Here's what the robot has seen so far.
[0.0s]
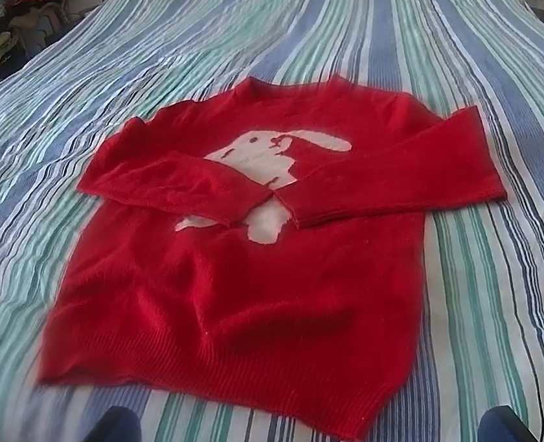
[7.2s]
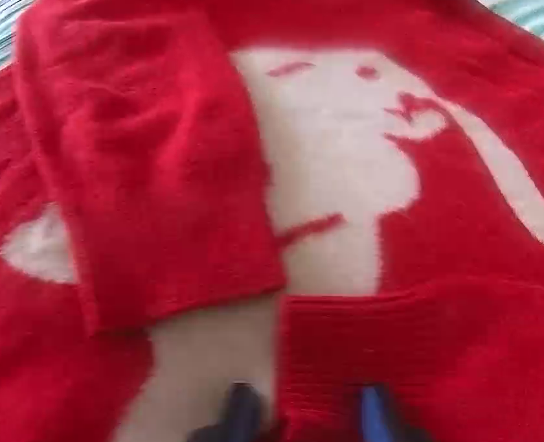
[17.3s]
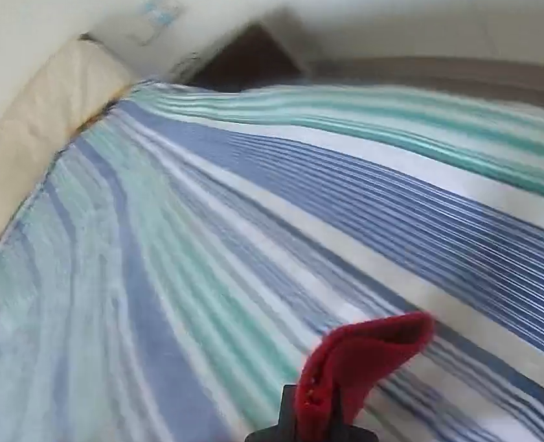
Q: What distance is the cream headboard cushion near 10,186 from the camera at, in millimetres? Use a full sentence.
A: From the viewpoint of this photo, the cream headboard cushion near 10,186 is 1308 millimetres away.
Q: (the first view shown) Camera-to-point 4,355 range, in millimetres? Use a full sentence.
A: From where the picture was taken, point 4,355 is about 287 millimetres away.
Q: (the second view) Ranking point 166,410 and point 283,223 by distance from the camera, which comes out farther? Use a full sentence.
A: For point 166,410 versus point 283,223, the deeper object is point 283,223.
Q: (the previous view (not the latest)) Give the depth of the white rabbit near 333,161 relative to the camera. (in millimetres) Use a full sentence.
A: From the lens, the white rabbit near 333,161 is about 147 millimetres away.
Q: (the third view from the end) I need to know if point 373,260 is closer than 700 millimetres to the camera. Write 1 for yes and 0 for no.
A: 1
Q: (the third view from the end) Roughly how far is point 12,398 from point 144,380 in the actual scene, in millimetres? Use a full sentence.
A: In the real scene, point 12,398 and point 144,380 are separated by 127 millimetres, point to point.
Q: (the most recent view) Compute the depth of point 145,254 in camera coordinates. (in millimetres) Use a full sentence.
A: Measured from the camera, point 145,254 is 527 millimetres away.
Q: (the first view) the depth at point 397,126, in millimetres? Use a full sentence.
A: The camera depth at point 397,126 is 461 millimetres.
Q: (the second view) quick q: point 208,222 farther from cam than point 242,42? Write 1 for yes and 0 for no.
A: 0
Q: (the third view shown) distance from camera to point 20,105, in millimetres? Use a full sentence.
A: Judging by eye, point 20,105 is 1293 millimetres from the camera.
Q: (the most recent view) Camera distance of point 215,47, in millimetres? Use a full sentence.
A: Relative to the camera, point 215,47 sits at a depth of 1496 millimetres.
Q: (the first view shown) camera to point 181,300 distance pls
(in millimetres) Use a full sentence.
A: Point 181,300 sits 313 millimetres from the camera.
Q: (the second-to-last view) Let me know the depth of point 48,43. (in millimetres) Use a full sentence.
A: The camera is separated from point 48,43 by 171 millimetres.
